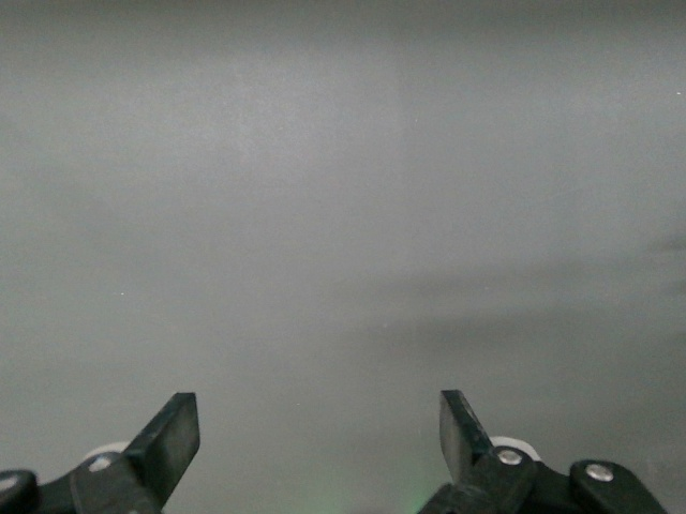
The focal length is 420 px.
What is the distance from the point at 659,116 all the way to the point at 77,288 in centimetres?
85.1

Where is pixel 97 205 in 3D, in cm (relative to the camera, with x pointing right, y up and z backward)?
(-35.3, 8.0, -58.4)

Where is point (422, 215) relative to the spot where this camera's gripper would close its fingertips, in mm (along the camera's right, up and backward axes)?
(117, 126, -417)

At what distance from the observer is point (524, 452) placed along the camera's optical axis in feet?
0.354

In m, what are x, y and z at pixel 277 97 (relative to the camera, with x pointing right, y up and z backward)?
(-0.093, 0.219, -0.553)

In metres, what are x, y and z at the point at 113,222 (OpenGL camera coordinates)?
(-0.333, 0.056, -0.589)

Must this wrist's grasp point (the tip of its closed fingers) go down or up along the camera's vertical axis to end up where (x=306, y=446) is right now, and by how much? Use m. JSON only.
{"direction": "down", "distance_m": 0.228}

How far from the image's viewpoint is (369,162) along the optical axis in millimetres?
568

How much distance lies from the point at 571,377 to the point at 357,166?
0.450 metres

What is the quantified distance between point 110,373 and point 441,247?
1.749 ft

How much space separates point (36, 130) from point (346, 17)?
448 mm

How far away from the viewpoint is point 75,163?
22.58 inches

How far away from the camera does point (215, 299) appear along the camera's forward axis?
608 millimetres

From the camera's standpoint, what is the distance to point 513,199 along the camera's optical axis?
1.887ft

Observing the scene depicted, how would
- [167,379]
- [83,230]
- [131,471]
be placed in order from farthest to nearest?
[167,379] > [83,230] > [131,471]

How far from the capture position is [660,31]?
53.2cm

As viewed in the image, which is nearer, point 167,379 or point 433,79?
point 433,79

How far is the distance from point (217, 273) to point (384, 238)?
9.69 inches

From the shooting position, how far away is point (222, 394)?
2.091 feet

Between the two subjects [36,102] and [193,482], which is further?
[193,482]

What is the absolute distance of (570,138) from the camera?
558mm

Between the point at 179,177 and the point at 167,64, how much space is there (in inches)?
5.79

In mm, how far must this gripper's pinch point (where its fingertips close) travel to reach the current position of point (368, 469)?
564

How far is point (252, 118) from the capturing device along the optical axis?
22.00 inches

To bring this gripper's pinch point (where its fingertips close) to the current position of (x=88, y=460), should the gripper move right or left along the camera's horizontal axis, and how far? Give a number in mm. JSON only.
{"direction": "left", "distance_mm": 56}

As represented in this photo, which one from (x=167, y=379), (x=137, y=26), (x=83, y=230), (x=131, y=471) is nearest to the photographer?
(x=131, y=471)
